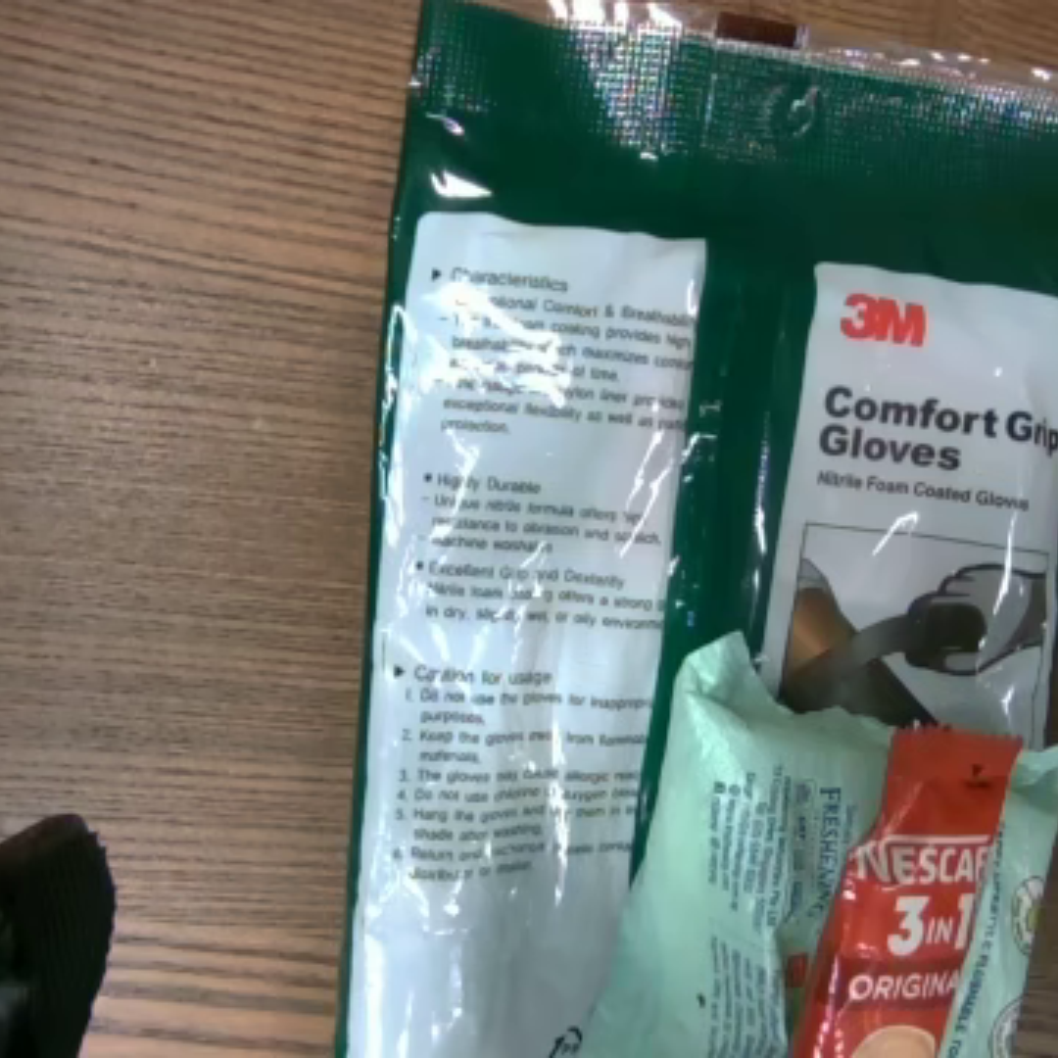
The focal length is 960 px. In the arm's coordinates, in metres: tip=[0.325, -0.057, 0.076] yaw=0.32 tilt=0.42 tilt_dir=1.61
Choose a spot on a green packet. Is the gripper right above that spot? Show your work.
Green packet: at (759, 230)
Where the gripper would land: (550, 702)
Error right in the image ≈ 0.036 m
Error up in the image ≈ 0.084 m
Image right, in the arm's axes = (cos(yaw), sin(yaw)) = (cos(0.32), sin(0.32)) = (0.949, 0.315)
Image up, in the arm's axes = (-sin(yaw), cos(yaw)) = (-0.315, 0.949)
Move = error right · image right + error up · image up = 0.036 · (0.949, 0.315) + 0.084 · (-0.315, 0.949) = (0.008, 0.091) m
Target = tip + move = (0.325, -0.057) + (0.008, 0.091) = (0.333, 0.034) m
Distance to move = √(0.008² + 0.091²) = 0.091 m
Lined up (within 0.02 m)? 0.091 ≥ 0.02, so no
